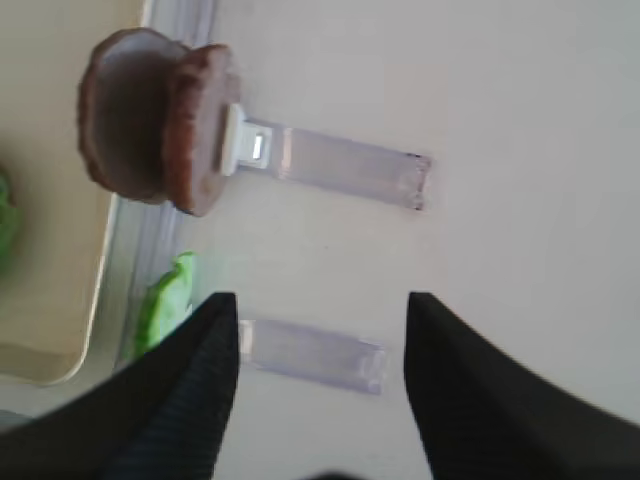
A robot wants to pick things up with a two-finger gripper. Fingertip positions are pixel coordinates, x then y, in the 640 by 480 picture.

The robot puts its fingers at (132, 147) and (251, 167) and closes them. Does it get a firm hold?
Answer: Yes

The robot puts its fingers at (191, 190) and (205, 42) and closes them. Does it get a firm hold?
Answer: No

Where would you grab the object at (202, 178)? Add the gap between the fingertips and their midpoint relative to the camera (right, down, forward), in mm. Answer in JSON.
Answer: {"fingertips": [[148, 60], [247, 173]], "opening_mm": 73, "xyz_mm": [-62, -53, 242]}

